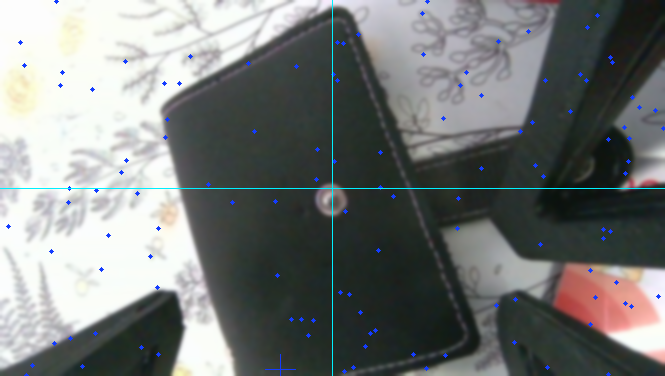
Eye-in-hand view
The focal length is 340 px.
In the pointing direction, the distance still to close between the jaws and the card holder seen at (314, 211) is 0.7 inches.
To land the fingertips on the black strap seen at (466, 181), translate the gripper 1.5 inches right, 1.2 inches up and 0.8 inches forward.
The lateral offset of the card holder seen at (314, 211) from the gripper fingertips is 0.3 inches left.
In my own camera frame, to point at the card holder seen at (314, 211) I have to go up.
